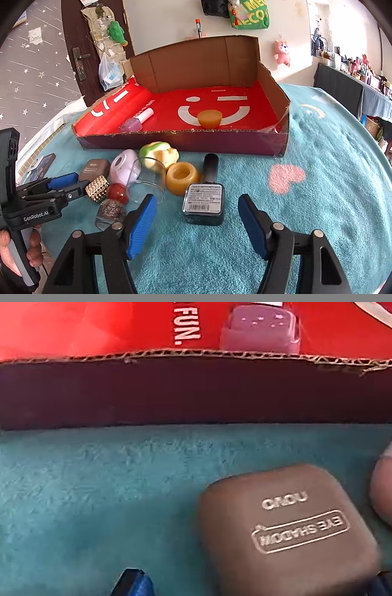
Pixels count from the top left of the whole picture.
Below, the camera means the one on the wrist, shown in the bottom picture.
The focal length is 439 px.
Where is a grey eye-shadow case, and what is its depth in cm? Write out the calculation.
Location: (287, 542)
Endpoints: (213, 566), (361, 516)
Size in pixels = √((361 - 213)² + (566 - 516)²) = 156 px
True size ≈ 4.6 cm
Distance = focal length × true size / size in pixels = 439 × 4.6 / 156 = 12.9 cm
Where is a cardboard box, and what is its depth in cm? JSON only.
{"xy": [190, 402], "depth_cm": 15.7}
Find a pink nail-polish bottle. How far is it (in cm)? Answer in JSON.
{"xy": [262, 327], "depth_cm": 18.9}
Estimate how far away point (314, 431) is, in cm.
17.9
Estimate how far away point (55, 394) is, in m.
0.14
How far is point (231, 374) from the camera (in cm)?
14.4
